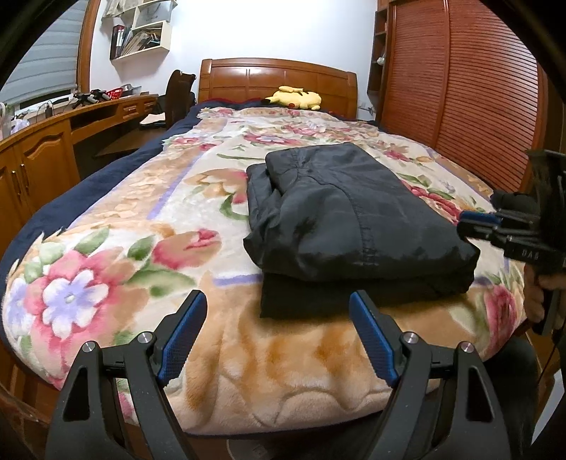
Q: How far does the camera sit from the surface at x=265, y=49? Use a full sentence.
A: The range from the camera to the surface at x=265, y=49 is 1324 millimetres.
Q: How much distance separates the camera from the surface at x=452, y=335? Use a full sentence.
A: From the lens, the surface at x=452, y=335 is about 137 millimetres away.
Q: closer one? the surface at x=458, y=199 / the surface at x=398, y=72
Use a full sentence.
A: Between the surface at x=458, y=199 and the surface at x=398, y=72, the lens is nearest to the surface at x=458, y=199.
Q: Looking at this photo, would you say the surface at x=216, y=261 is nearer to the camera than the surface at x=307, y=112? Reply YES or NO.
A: YES
